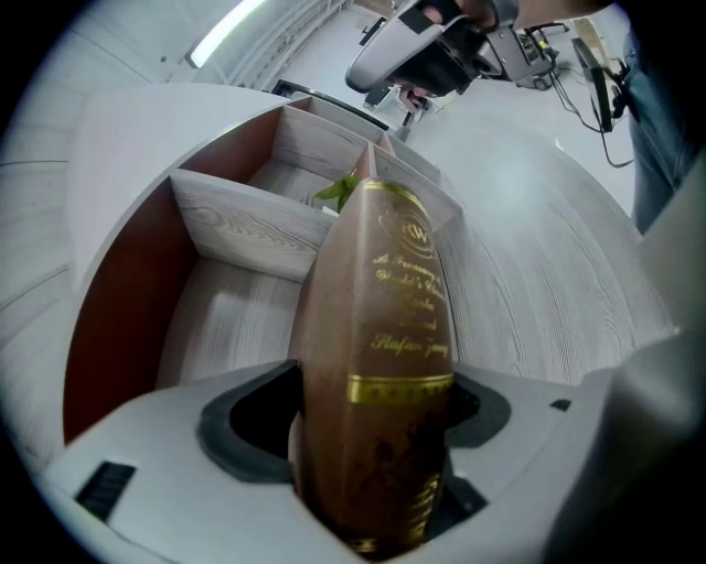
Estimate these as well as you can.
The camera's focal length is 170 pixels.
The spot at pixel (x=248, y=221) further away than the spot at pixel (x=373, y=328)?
Yes.
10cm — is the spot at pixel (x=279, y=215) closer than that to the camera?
No.
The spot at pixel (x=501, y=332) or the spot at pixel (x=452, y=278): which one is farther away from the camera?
The spot at pixel (x=452, y=278).
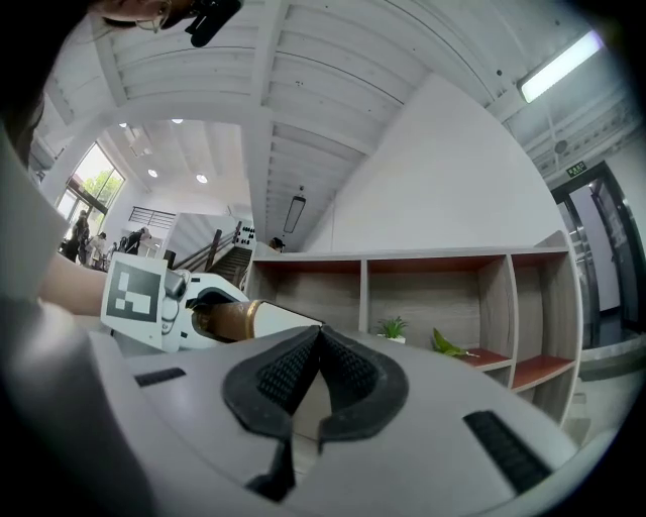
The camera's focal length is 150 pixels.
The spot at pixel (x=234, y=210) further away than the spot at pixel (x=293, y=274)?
Yes.
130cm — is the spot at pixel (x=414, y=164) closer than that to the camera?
Yes.
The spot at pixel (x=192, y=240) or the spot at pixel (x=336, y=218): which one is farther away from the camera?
The spot at pixel (x=192, y=240).
